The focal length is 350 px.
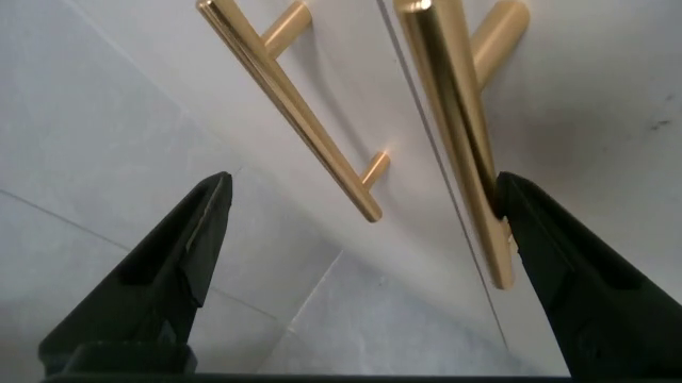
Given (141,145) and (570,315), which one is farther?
(141,145)

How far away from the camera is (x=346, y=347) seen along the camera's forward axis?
2.453 ft

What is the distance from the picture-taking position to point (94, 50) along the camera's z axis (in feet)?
1.296

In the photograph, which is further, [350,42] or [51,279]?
[51,279]

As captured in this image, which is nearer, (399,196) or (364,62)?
(364,62)

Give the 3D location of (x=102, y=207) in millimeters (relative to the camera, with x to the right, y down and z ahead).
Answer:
(-322, 23, 474)

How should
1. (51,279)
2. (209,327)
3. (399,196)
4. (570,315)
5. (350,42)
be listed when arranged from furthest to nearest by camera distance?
(209,327) → (51,279) → (399,196) → (350,42) → (570,315)

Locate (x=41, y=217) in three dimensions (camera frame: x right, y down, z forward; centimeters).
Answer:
(-37.0, 3.3, 43.2)

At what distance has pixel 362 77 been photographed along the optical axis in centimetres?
15.0

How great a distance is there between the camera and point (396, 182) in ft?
0.735

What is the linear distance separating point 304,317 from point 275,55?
2.573 ft

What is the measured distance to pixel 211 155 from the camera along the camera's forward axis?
55.4cm

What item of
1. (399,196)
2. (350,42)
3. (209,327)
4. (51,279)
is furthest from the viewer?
(209,327)

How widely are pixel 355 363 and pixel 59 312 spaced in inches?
20.53

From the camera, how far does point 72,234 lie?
0.461 meters

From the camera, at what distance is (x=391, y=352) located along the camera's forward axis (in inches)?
27.54

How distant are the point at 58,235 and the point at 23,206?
0.175 ft

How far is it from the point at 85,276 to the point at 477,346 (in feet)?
2.136

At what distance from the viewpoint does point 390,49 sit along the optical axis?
0.408 ft

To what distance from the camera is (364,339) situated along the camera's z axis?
2.419 feet

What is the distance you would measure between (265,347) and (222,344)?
0.399ft

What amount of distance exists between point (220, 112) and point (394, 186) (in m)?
0.250

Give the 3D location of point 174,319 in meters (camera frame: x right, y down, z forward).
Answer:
(-0.040, 0.031, 0.084)
